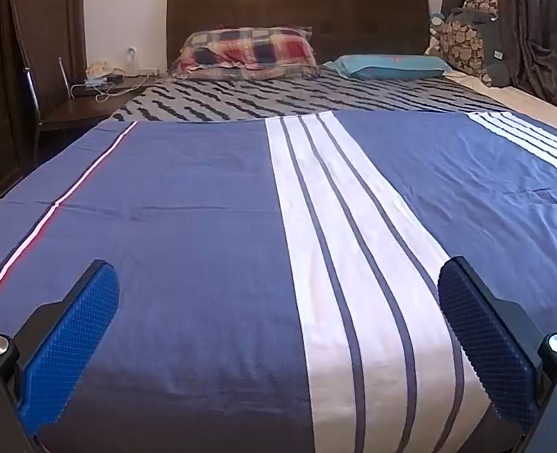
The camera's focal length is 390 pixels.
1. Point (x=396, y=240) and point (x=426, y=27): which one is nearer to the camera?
Closer: point (x=396, y=240)
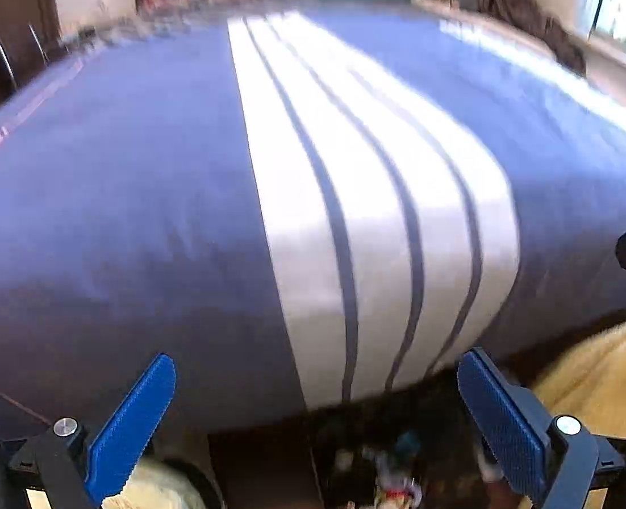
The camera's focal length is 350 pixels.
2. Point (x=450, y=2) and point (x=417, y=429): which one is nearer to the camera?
Closer: point (x=417, y=429)
